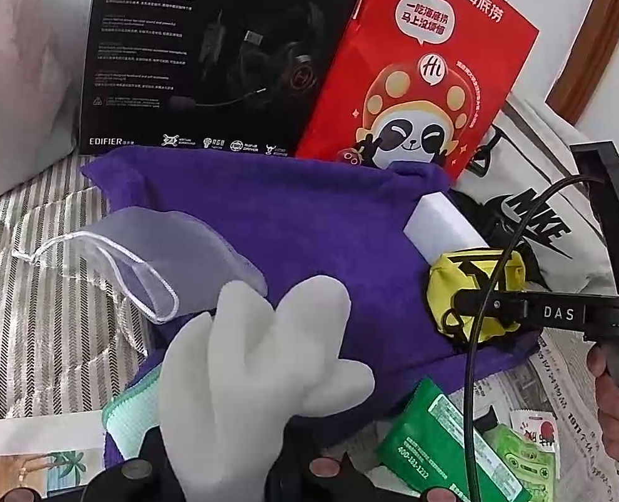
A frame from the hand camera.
> For the spot at (115,146) and the spot at (459,142), whose distance to the camera is larger?
A: the spot at (115,146)
B: the spot at (459,142)
B
> For the spot at (174,37) and the spot at (429,123), whose distance to the camera is larger?
A: the spot at (174,37)
B: the spot at (429,123)
B
> For the spot at (166,37) and the spot at (292,364), whose distance to the camera is larger?
A: the spot at (166,37)
B: the spot at (292,364)
A
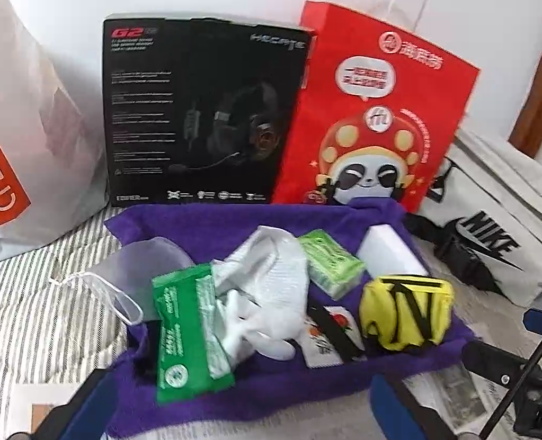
> For the spot at (460,225) and the spot at (165,279), whose distance to the camera is larger?
A: the spot at (460,225)
B: the spot at (165,279)
A
> For the spot at (451,172) and the spot at (104,205), whose distance to the camera is larger?
A: the spot at (451,172)
B: the spot at (104,205)
A
> For the spot at (267,439) and the spot at (336,224), whose distance to the camera is larger?
A: the spot at (267,439)
B: the spot at (336,224)
B
